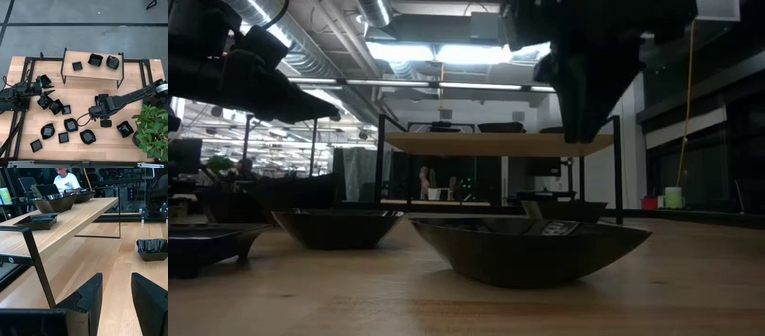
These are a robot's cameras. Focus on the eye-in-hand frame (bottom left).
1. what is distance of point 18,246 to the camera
8.4 inches
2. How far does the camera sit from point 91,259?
17.6 inches
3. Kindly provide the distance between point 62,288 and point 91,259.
5.3 inches
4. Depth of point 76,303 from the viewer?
2.5 inches
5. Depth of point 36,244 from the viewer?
8.4 inches
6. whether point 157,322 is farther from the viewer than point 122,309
no
